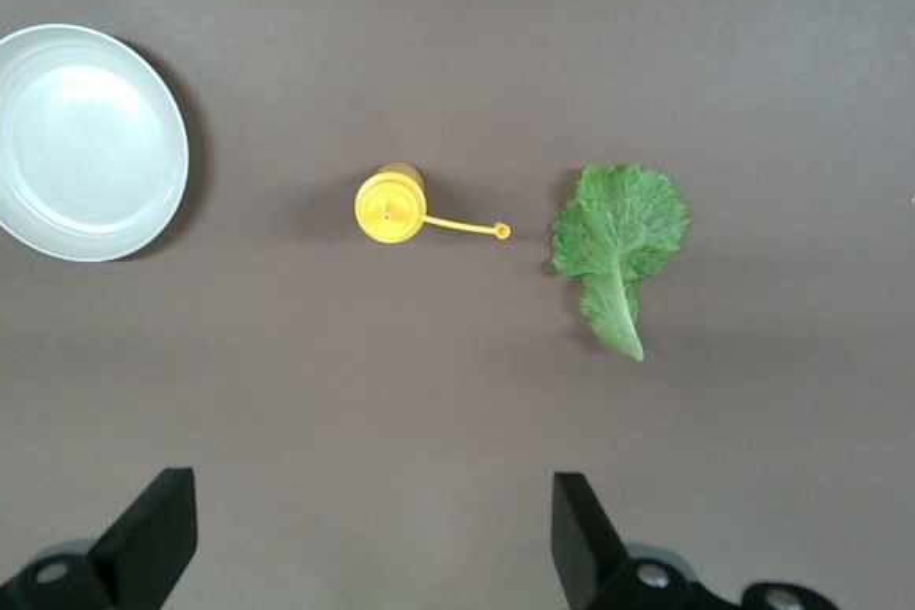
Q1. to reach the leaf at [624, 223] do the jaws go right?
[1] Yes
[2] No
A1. [1]

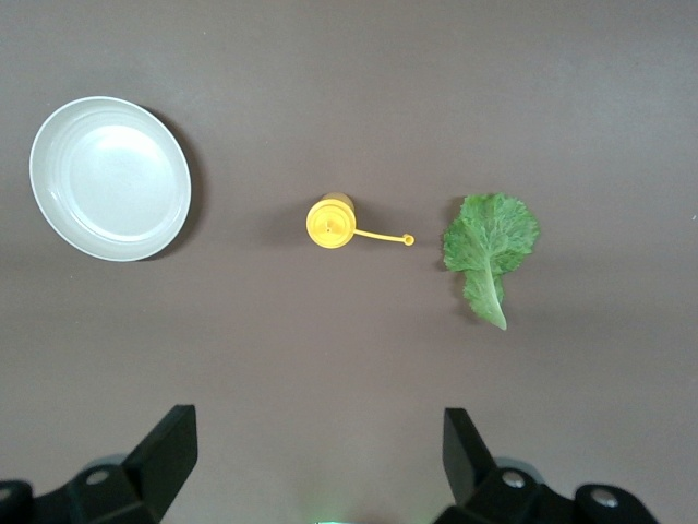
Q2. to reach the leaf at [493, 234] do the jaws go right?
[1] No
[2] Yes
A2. [2]

